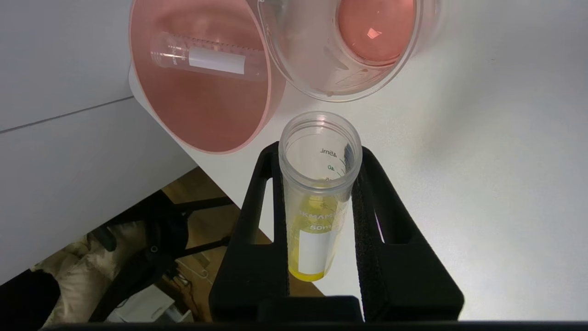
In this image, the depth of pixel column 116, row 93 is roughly 399 mm.
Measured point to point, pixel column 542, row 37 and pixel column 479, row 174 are 104 mm apart.
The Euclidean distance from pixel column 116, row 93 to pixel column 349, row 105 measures 320 mm.
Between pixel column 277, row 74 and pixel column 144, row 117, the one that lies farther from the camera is pixel column 144, row 117.
